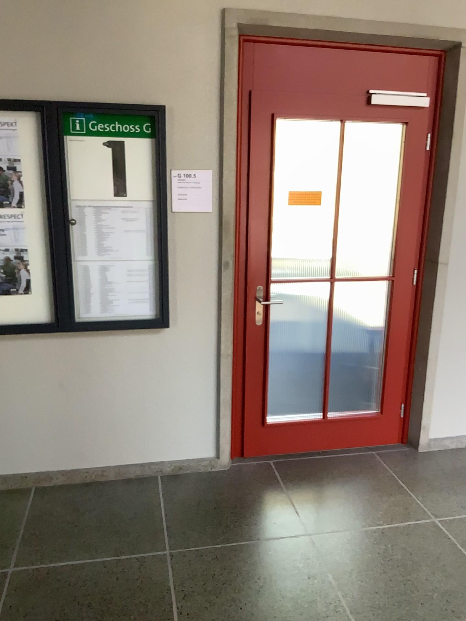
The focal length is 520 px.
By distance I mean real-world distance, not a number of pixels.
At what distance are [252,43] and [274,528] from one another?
2.44 meters

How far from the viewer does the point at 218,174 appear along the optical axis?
275 centimetres

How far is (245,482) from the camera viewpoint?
2914mm

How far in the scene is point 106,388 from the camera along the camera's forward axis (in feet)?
9.37

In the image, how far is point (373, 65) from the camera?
2828 mm

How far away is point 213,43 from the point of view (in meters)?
2.57

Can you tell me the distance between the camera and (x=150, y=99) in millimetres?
2562

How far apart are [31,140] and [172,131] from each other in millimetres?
676

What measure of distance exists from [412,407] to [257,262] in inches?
55.4

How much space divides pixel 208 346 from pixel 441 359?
145 cm

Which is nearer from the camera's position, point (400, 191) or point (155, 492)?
point (155, 492)

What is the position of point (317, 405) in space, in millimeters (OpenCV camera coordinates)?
(529, 625, 3201)

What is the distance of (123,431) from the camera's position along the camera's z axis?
2.94 m

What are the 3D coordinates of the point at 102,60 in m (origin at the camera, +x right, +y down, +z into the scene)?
(-0.62, -1.16, 2.48)

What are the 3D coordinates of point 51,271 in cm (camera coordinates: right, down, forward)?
(-91, -16, 261)

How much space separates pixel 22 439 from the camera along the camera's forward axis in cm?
283

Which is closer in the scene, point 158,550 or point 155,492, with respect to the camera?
point 158,550

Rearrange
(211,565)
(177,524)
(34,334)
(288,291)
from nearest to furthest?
(211,565), (177,524), (34,334), (288,291)

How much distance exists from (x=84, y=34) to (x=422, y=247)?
7.03 ft

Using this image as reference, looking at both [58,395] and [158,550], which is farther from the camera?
[58,395]

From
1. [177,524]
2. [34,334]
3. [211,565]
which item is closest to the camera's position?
[211,565]

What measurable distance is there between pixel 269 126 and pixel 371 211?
779 mm

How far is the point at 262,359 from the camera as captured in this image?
3.04 m
